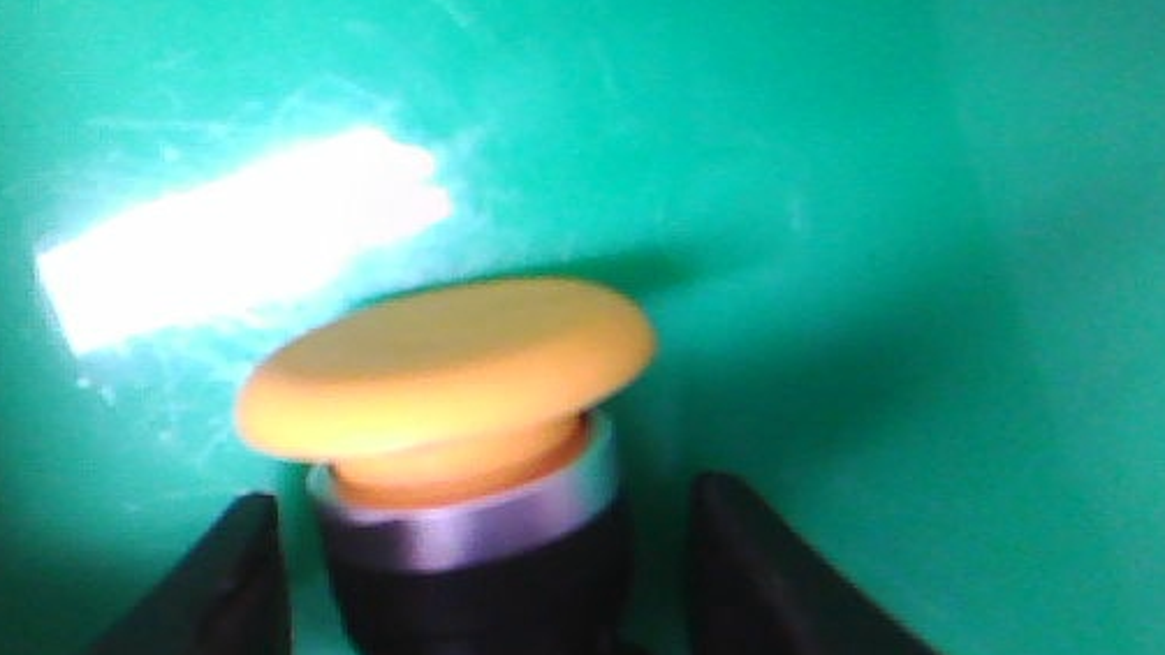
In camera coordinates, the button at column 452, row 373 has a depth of 9.7 centimetres.
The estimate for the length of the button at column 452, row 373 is 3.8 centimetres.
